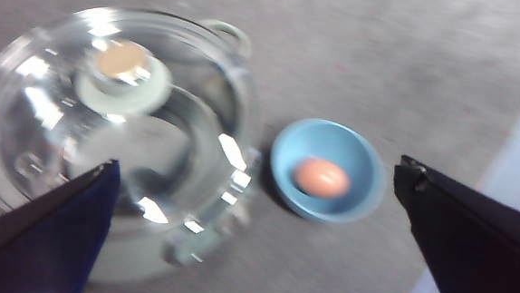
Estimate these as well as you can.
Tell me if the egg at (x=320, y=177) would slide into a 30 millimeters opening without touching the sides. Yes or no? No.
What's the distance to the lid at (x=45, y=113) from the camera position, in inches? About 14.4 inches.
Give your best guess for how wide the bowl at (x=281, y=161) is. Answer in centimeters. About 13.0 centimeters.
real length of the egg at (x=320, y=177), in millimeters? About 65 millimeters.
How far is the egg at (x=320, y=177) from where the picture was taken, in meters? About 0.475 meters.
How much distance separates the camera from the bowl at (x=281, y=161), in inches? About 18.8 inches.
